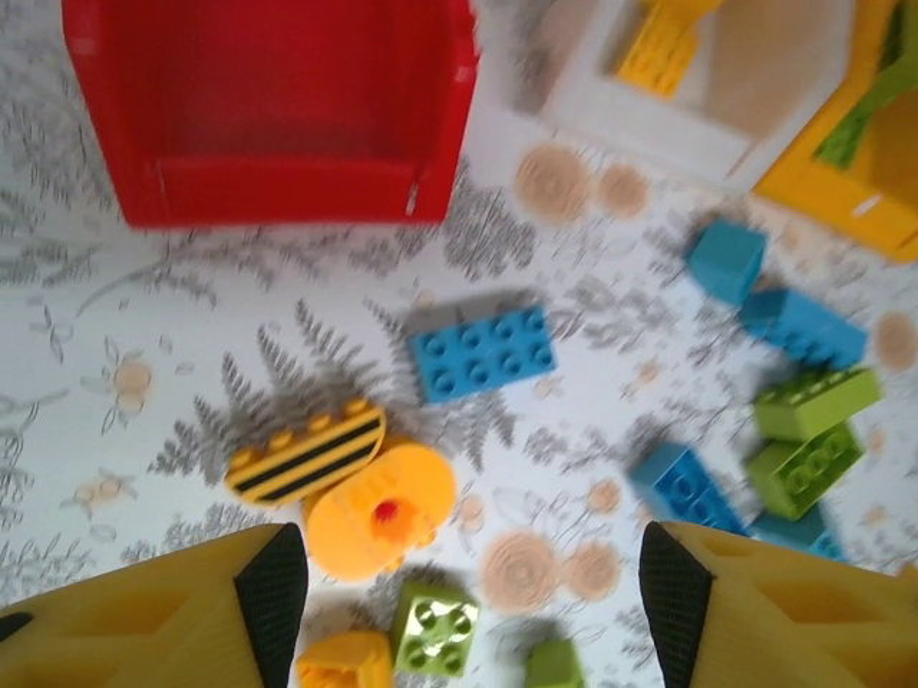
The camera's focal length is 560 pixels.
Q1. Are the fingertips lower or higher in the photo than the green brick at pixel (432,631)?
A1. Higher

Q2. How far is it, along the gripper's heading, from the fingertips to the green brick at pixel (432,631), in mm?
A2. 89

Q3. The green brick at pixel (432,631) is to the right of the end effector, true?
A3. No

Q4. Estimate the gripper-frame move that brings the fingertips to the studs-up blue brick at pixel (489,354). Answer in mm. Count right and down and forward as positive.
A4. 9, 41, 153

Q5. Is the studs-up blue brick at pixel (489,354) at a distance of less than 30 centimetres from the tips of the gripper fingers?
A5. Yes

